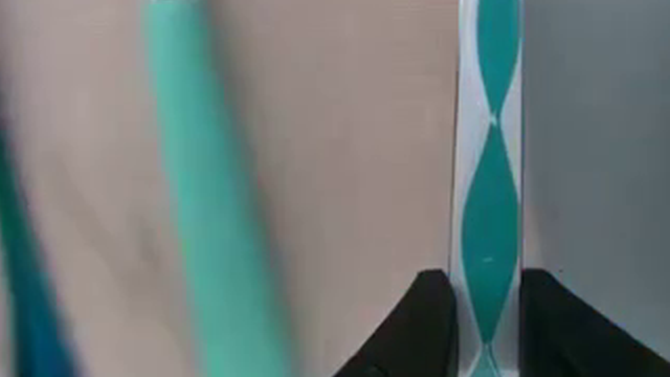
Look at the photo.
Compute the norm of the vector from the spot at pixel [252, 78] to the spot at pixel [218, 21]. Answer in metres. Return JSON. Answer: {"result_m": 0.013}
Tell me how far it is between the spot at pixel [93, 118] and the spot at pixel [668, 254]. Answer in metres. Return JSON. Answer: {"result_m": 0.131}
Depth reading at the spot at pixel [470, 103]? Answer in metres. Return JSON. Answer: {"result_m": 0.100}
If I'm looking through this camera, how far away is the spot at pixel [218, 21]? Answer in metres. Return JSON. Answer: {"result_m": 0.140}
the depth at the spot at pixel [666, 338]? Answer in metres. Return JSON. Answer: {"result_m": 0.157}
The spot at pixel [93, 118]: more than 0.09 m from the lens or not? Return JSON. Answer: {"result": true}
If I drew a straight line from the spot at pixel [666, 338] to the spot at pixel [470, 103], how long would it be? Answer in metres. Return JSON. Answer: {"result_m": 0.097}
